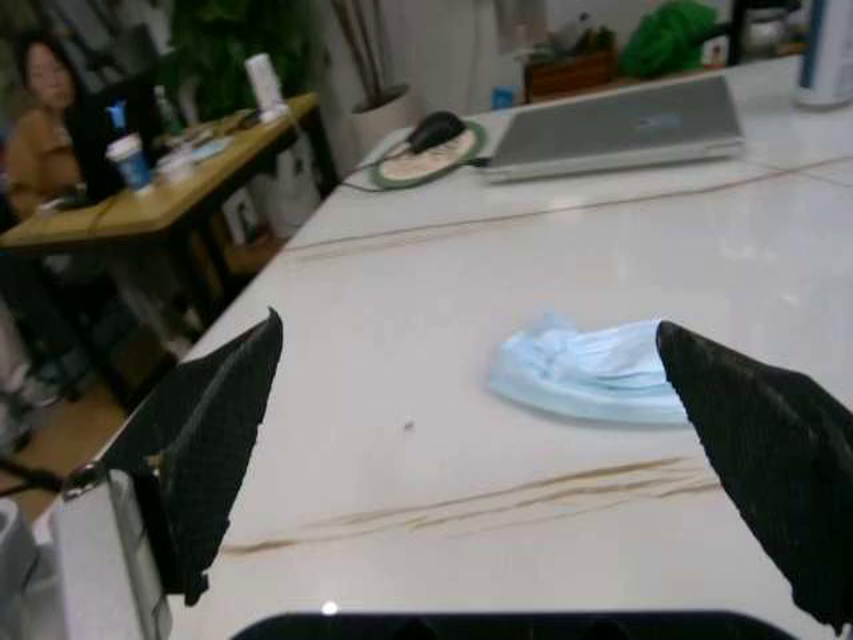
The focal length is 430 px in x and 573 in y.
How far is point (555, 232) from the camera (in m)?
0.489
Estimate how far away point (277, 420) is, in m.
0.414
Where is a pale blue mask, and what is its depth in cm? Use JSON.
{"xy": [596, 371], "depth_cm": 33.8}
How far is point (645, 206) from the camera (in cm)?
47.1
